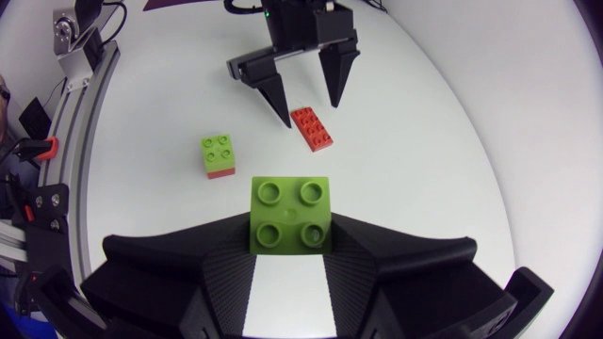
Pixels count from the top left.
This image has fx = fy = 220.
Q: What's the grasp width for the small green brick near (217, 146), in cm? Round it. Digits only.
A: 3
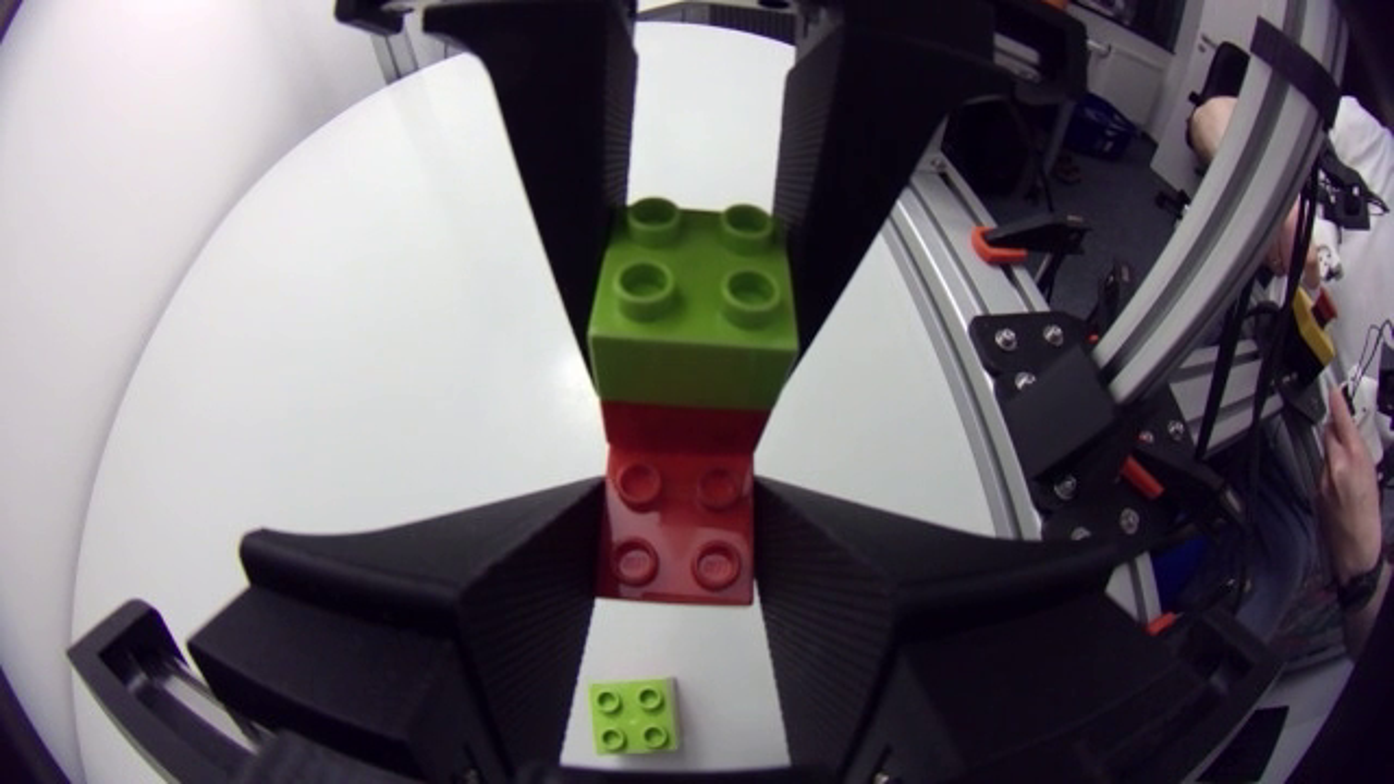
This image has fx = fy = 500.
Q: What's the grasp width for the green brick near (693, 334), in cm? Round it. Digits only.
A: 3
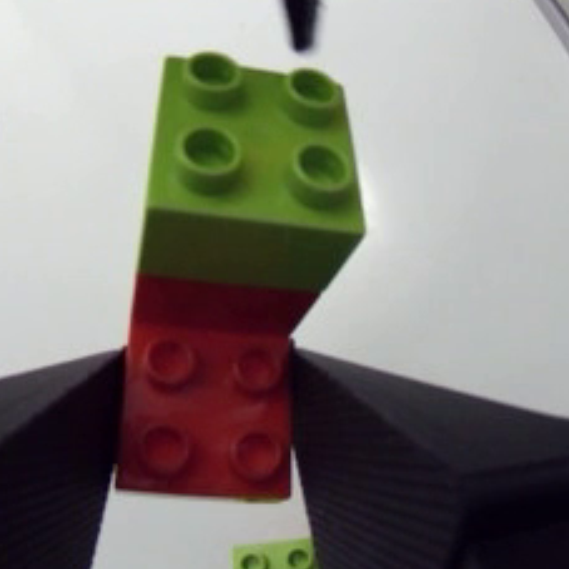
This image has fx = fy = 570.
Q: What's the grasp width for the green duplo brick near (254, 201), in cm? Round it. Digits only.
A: 3
